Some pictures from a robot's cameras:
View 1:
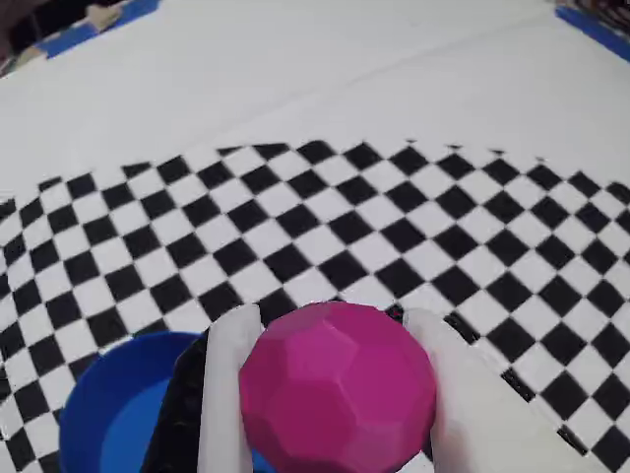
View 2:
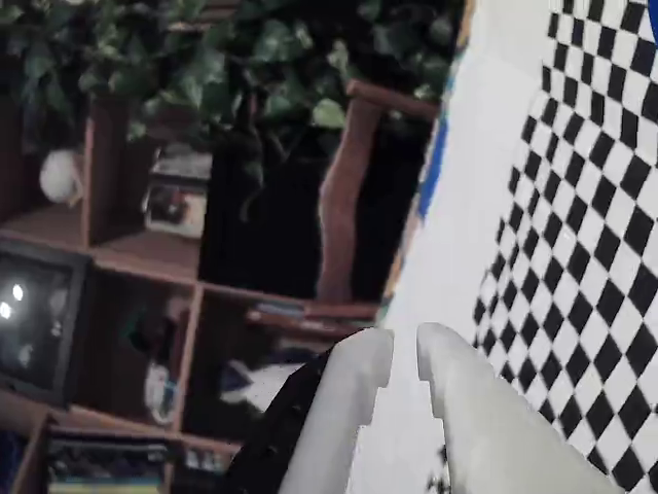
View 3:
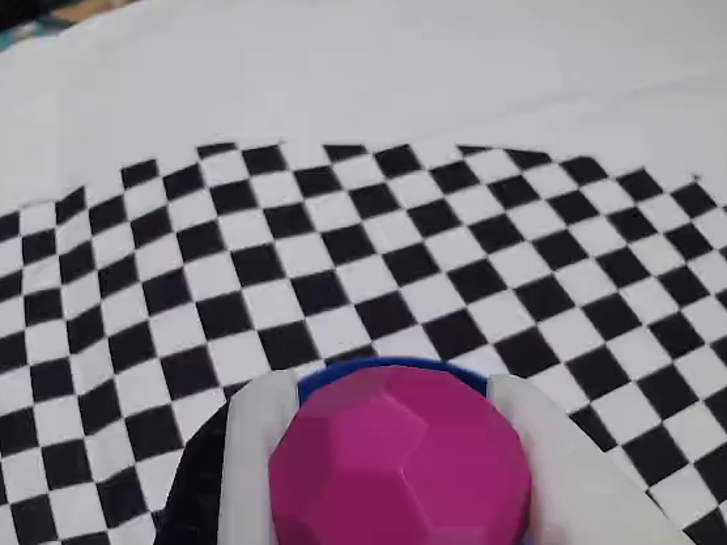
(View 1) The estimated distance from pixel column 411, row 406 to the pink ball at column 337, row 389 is 1.3 cm.
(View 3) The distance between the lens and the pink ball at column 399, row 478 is 7.5 cm.
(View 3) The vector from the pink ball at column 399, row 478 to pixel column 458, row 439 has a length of 0.9 cm.
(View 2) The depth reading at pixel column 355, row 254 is 91.6 cm.
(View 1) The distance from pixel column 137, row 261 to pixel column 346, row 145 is 14.4 cm.
